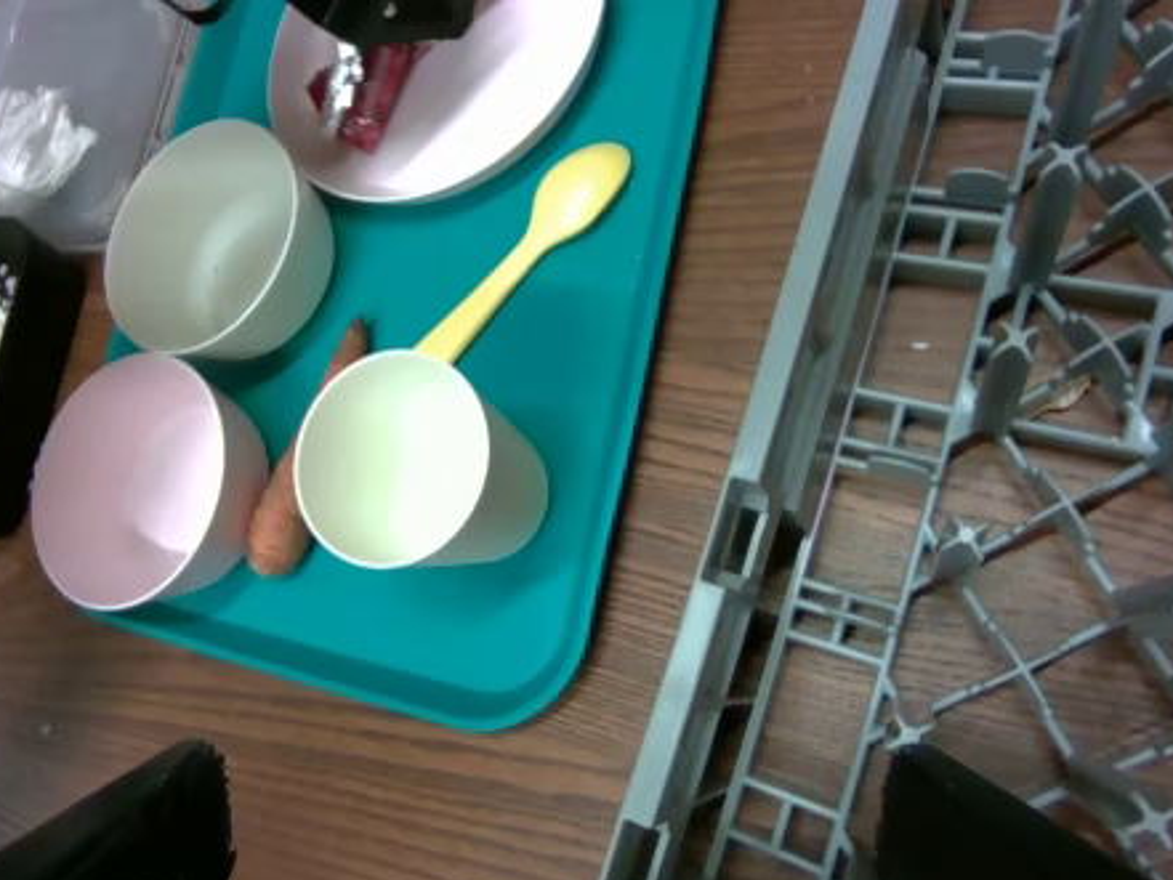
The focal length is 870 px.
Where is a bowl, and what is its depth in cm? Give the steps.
Location: (152, 461)
Endpoints: (108, 609), (187, 364)
Apparent size = √((187 − 108)² + (609 − 364)²) = 257 px
Real size ≈ 11.8 cm
Distance = focal length × real size ÷ apparent size = 870 × 11.8 ÷ 257 = 39.9 cm
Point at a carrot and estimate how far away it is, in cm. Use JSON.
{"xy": [277, 549], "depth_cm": 38.2}
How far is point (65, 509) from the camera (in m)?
0.420
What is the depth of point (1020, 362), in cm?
23.1
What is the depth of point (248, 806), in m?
0.391
